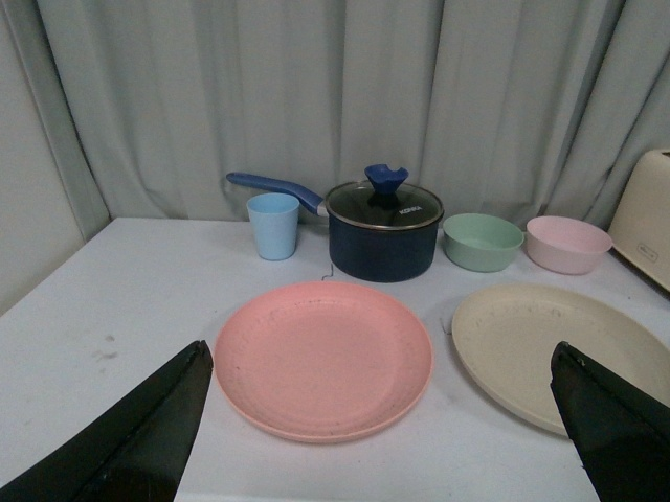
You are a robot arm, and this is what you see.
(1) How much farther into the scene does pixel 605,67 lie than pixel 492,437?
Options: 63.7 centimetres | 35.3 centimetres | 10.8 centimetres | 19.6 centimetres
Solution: 19.6 centimetres
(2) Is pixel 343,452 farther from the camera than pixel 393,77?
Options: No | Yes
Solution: No
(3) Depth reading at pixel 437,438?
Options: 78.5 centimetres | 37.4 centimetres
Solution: 37.4 centimetres
